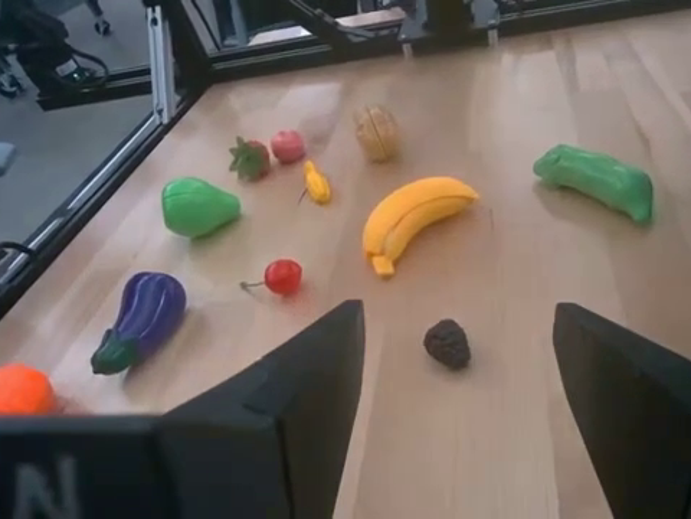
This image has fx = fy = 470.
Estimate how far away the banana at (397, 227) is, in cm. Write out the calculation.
Physical span ≈ 8.5 cm
Edge pixels: (366, 255), (452, 178)
Apparent span = √((452 - 366)² + (255 - 178)²) = 115 px
Distance = focal length × physical span / apparent span = 470 × 8.5 / 115 = 34.7 cm
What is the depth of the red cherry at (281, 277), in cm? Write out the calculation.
Physical span ≈ 2.4 cm
Edge pixels: (264, 277), (300, 277)
Apparent span = 300 - 264 = 36 px
Distance = focal length × physical span / apparent span = 470 × 2.4 / 36 = 31.3 cm
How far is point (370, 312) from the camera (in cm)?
30.7
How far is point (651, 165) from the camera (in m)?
0.36
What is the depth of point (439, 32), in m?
0.58
